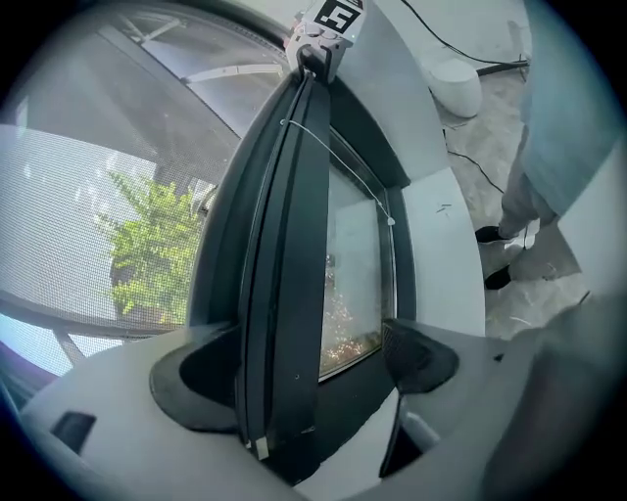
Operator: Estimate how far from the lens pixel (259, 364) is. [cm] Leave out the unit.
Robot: 8.5
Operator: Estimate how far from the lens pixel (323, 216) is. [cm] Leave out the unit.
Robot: 19.2
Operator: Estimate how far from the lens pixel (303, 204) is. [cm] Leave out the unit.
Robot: 16.3
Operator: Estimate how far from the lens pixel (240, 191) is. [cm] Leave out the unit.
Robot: 10.0
